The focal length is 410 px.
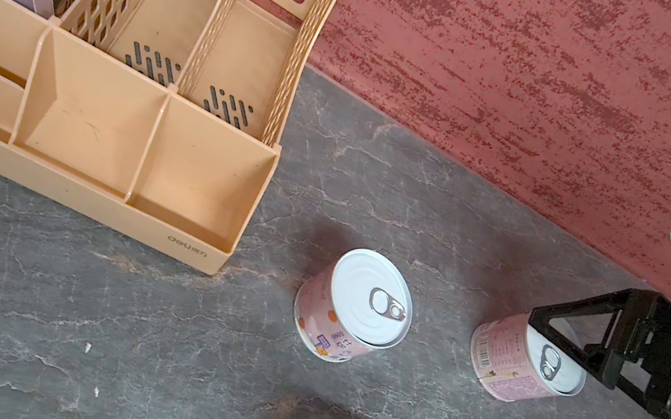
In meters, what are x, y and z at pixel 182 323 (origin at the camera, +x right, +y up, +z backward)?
(-0.118, -0.082, -0.297)

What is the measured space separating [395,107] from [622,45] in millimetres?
219

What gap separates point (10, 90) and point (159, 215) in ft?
0.416

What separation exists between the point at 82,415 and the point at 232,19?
39.8 cm

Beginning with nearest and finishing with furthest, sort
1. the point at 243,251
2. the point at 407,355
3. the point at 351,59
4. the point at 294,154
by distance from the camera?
the point at 243,251, the point at 407,355, the point at 294,154, the point at 351,59

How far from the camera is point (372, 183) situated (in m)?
0.479

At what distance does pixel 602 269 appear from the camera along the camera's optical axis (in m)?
0.646

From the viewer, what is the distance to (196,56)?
33.0 cm

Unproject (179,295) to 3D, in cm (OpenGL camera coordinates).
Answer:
(-12.3, -6.3, -30.5)

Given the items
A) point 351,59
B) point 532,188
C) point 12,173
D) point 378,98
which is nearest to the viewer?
point 12,173

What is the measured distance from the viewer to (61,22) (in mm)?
248

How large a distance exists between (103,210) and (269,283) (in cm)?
14.8

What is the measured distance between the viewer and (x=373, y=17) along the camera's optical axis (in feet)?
1.614

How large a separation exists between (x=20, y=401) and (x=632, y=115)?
0.634 meters

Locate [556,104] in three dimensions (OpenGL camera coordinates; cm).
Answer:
(23.9, 10.6, -53.9)

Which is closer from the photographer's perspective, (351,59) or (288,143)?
(288,143)

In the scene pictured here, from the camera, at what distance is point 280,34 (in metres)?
0.498

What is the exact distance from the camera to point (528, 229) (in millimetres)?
594

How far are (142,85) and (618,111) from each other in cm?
50.7

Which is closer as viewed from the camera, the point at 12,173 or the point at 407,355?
the point at 12,173

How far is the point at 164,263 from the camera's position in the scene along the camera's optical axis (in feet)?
1.015

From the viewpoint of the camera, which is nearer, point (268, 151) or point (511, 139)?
point (268, 151)

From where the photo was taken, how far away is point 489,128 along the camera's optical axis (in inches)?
22.70
